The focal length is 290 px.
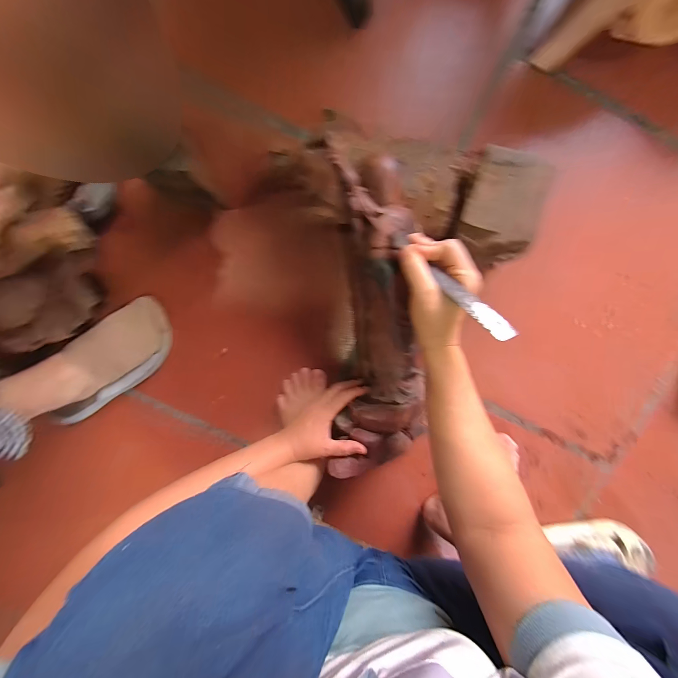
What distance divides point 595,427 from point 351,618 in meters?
0.52

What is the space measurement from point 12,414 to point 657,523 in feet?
3.48

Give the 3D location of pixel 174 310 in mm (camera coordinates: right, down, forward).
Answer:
(-276, -48, 493)

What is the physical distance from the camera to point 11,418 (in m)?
0.34

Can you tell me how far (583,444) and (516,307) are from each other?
27.3 centimetres

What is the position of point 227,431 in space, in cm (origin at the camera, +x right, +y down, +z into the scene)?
(-20.0, 16.5, 52.6)

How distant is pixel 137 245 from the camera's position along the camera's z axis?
0.50m

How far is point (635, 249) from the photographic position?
19.63 inches

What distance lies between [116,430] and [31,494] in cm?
21.0

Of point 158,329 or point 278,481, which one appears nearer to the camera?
point 278,481

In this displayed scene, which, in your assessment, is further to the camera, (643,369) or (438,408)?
(643,369)

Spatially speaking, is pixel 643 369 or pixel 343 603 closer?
pixel 343 603

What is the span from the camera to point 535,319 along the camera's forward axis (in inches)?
21.63

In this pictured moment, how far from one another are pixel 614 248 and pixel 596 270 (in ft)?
0.14

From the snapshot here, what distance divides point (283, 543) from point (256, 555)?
0.03 m

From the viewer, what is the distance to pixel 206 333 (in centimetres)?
50.6

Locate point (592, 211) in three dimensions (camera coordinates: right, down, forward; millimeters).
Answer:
(422, -213, 490)

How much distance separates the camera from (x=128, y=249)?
490 millimetres

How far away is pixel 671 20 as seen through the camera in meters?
0.36

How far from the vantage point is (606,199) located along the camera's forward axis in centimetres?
48.0

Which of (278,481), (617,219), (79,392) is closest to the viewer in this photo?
(278,481)

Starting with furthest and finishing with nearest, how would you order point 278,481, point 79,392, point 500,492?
point 79,392 → point 278,481 → point 500,492

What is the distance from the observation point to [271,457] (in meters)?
0.41
